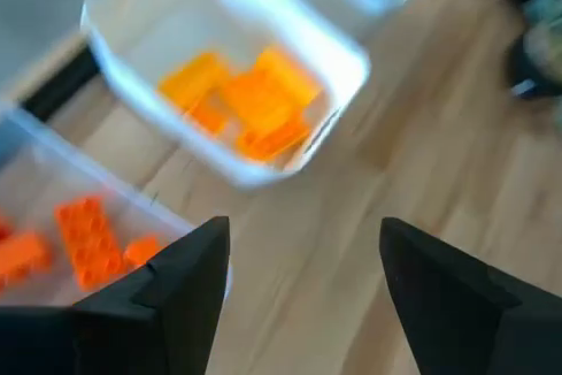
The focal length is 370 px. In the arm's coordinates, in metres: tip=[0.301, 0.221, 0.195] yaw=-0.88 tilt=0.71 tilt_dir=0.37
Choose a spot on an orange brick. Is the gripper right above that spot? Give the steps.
Orange brick: pixel (0, 265)
Spot straight below the gripper: (222, 273)
Error right in the image ≈ -0.146 m
Error up in the image ≈ 0.000 m
Image right, in the arm's axes = (cos(yaw), sin(yaw)) = (cos(-0.88), sin(-0.88)) = (0.637, -0.771)
Image up, in the arm's axes = (-sin(yaw), cos(yaw)) = (0.771, 0.637)
Move = error right × image right + error up × image up = -0.146 × (0.637, -0.771) + 0.000 × (0.771, 0.637) = (-0.093, 0.113) m
Target = tip + move = (0.301, 0.221) + (-0.093, 0.113) = (0.208, 0.334) m
Length of the move = √((-0.093)² + 0.113²) = 0.146 m
Lined up (within 0.02 m)? 0.146 ≥ 0.02, so no
